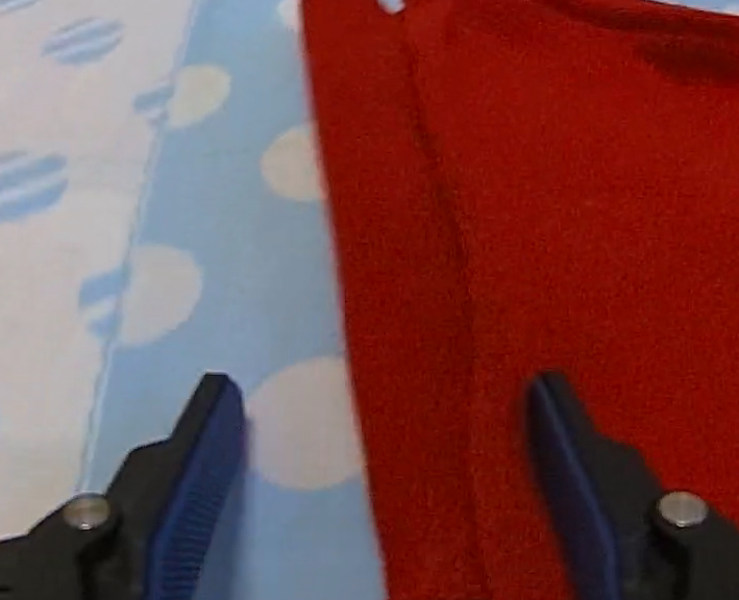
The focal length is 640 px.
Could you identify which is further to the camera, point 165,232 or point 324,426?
point 165,232

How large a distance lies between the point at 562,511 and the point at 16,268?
138 millimetres

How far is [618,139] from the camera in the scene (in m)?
0.177

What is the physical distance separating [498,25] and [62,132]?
0.489 ft

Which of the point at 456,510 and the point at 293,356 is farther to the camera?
the point at 293,356

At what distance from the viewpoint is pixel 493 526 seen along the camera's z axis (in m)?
0.105

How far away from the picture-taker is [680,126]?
7.38 inches

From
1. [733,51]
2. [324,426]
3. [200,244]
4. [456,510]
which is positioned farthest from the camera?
[733,51]

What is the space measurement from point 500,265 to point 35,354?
0.361ft

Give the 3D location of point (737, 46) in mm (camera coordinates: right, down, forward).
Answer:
(158, -104, 224)

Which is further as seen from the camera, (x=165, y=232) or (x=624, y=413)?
(x=165, y=232)

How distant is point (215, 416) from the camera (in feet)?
0.353

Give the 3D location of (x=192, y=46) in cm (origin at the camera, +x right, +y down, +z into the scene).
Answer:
(-6.1, -8.5, 19.9)

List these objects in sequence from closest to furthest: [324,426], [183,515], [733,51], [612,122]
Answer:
[183,515]
[324,426]
[612,122]
[733,51]

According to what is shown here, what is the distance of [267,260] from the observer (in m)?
0.154

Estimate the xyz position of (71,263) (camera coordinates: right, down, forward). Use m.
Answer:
(-0.076, -0.008, 0.150)

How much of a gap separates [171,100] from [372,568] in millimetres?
146

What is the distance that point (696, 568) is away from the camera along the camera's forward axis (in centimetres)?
6.7

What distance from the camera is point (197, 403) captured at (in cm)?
10.9

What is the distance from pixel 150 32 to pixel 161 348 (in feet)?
0.417

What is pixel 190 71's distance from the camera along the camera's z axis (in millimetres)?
192

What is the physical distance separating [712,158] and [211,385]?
165mm

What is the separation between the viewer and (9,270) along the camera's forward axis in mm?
146
